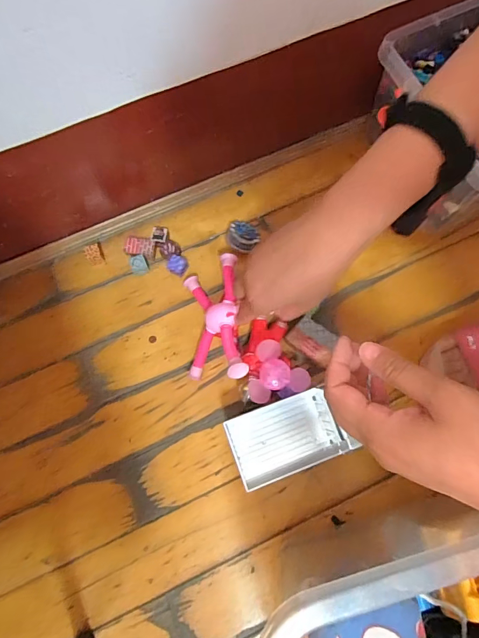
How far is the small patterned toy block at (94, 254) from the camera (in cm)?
54.4
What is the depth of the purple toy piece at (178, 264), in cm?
53.3
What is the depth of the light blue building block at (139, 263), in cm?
53.5
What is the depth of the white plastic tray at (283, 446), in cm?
43.1
